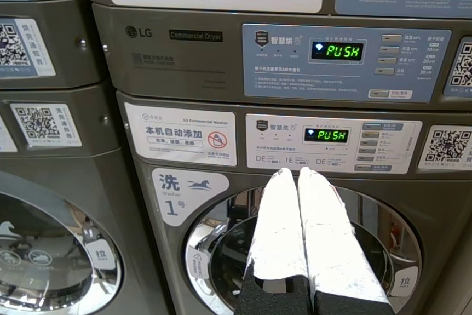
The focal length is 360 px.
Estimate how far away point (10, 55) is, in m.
0.549
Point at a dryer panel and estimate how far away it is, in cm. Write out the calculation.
Position in the image: (341, 63)
Edges: (243, 60), (440, 66)
Size in pixels = √((440 - 243)² + (66 - 60)²) = 197 px
Actual size ≈ 27.8 cm
Depth = focal length × actual size / size in pixels = 360 × 27.8 / 197 = 50.8 cm
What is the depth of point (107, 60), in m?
0.560
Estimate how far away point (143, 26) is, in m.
0.495
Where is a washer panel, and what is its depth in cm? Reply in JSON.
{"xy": [332, 142], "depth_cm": 58.7}
